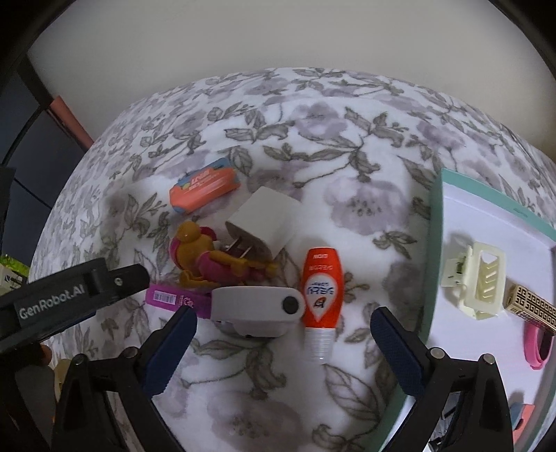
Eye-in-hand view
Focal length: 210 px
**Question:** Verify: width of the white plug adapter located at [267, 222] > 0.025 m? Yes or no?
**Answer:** Yes

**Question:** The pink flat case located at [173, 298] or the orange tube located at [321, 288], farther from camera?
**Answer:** The pink flat case

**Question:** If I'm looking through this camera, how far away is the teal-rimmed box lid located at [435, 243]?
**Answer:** About 12.2 cm

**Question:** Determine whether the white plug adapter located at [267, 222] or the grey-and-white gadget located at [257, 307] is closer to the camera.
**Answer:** The grey-and-white gadget

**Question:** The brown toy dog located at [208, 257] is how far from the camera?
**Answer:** About 13.4 cm

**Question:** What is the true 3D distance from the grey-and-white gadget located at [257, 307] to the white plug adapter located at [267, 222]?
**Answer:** About 6.0 cm

